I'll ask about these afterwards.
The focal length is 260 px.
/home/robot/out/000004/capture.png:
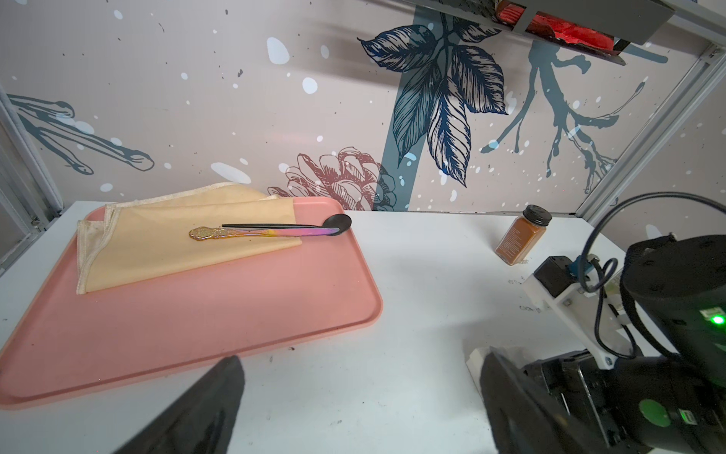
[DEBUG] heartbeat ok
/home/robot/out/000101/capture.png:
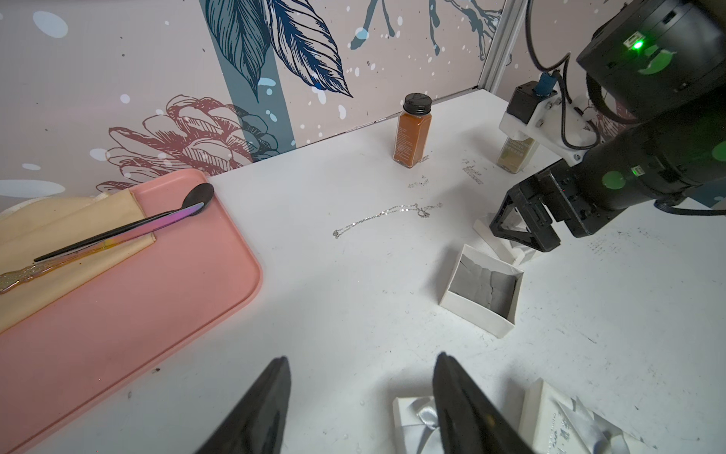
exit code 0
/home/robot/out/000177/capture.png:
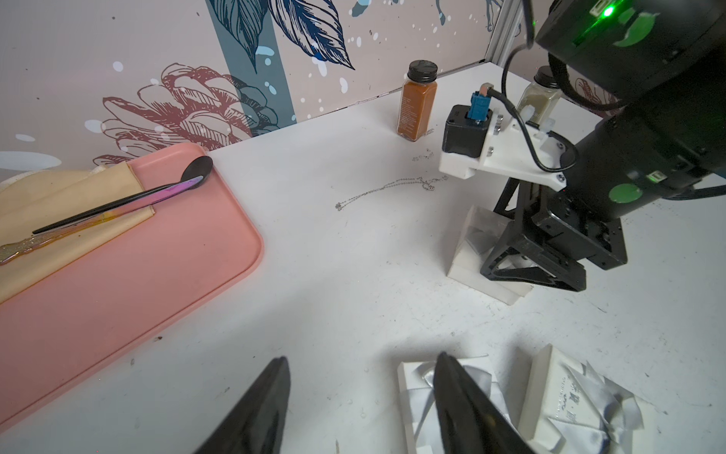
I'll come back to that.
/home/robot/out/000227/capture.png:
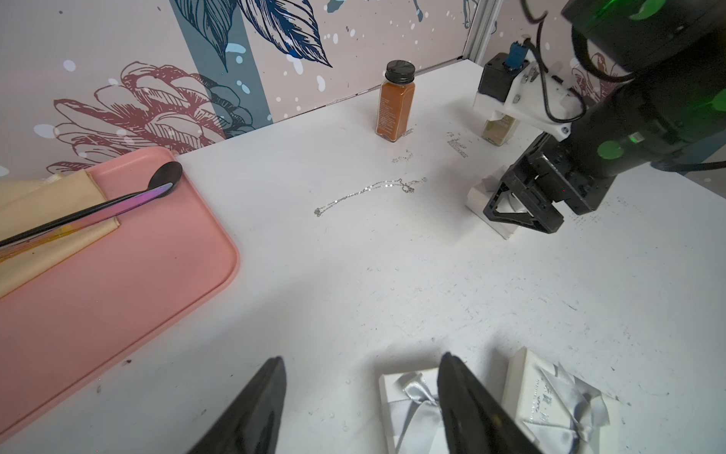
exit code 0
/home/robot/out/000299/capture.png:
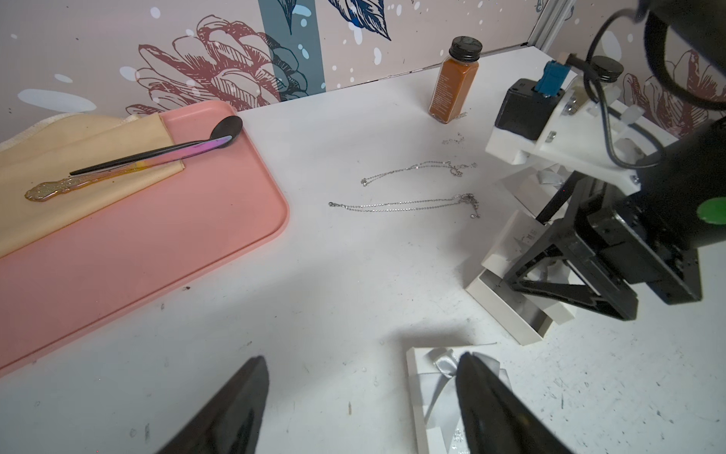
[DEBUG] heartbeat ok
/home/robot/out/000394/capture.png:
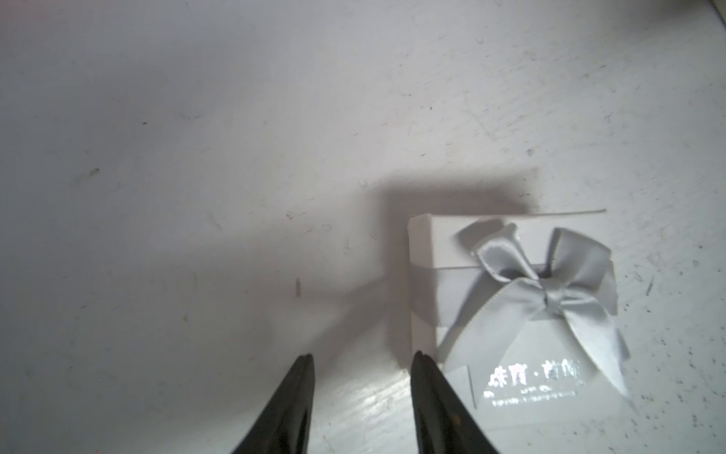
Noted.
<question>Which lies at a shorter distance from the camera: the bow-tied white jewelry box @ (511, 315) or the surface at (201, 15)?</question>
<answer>the bow-tied white jewelry box @ (511, 315)</answer>
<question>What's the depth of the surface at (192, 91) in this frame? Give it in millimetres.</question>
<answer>121 millimetres</answer>
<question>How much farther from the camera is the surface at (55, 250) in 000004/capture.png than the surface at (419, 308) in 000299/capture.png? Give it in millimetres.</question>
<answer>57 millimetres</answer>
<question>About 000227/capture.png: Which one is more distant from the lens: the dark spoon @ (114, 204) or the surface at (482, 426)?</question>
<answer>the dark spoon @ (114, 204)</answer>
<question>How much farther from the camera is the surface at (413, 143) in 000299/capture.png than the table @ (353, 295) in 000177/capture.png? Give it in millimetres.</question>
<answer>118 millimetres</answer>
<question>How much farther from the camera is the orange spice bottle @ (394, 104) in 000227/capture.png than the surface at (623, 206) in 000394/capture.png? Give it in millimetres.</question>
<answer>252 millimetres</answer>
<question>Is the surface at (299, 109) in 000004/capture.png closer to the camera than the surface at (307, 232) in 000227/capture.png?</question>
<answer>nope</answer>
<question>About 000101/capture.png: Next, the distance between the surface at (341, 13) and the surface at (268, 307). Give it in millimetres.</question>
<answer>447 millimetres</answer>
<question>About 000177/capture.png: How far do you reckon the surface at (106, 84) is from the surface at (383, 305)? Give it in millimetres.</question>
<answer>434 millimetres</answer>
